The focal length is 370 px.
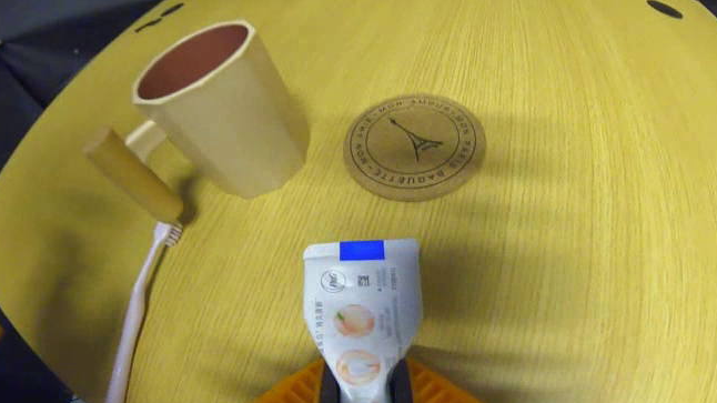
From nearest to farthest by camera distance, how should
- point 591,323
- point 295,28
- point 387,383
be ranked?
1. point 387,383
2. point 591,323
3. point 295,28

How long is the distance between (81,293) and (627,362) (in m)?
0.37

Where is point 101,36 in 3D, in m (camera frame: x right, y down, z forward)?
(-0.612, -0.455, 0.597)

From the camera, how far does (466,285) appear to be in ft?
0.53

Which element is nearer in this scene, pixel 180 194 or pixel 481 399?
pixel 481 399

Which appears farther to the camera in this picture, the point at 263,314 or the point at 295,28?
the point at 295,28

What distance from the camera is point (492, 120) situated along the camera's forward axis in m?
0.22

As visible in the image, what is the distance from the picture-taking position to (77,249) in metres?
0.24

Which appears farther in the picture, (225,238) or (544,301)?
(225,238)

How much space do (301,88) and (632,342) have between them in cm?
30.0

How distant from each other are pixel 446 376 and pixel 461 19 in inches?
13.26

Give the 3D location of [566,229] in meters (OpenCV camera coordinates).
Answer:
(0.109, 0.016, 0.165)

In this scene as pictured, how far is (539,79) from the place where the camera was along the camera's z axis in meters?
0.23

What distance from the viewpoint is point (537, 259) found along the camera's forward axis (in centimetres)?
16.0

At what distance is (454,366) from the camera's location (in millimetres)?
142

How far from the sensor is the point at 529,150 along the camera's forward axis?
197mm

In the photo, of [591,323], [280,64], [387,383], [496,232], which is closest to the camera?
[387,383]

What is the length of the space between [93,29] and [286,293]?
34.50 inches

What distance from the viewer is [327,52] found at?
0.30 m

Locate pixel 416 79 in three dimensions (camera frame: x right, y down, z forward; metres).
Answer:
(0.044, -0.105, 0.254)

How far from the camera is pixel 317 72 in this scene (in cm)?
28.6

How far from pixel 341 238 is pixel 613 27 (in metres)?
0.36

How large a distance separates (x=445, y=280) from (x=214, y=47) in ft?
0.64
